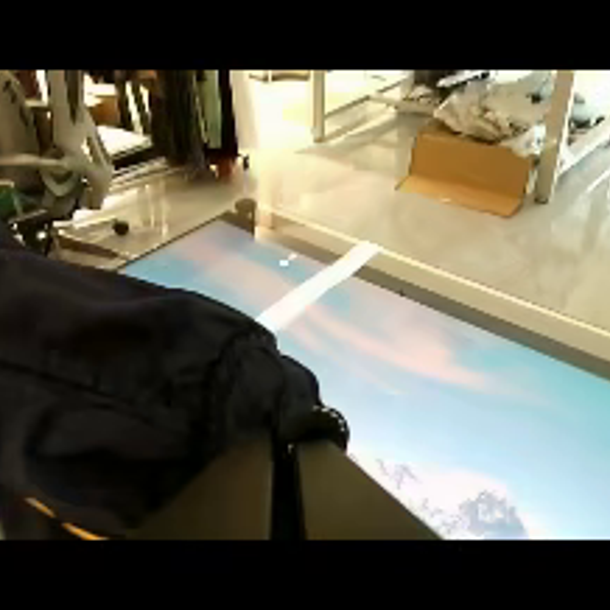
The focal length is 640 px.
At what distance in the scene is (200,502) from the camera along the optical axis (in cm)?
11.0

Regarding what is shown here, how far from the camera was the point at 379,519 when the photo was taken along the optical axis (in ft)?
0.35

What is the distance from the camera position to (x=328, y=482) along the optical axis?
0.12 metres

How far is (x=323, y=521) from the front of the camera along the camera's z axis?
11.1 centimetres

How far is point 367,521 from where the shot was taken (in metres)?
0.10

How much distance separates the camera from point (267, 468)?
0.13m

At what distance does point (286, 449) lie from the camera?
0.478 feet

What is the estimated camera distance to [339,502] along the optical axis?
114mm

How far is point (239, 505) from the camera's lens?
0.11m

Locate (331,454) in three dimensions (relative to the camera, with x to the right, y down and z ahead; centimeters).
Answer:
(0.6, 3.2, 13.4)
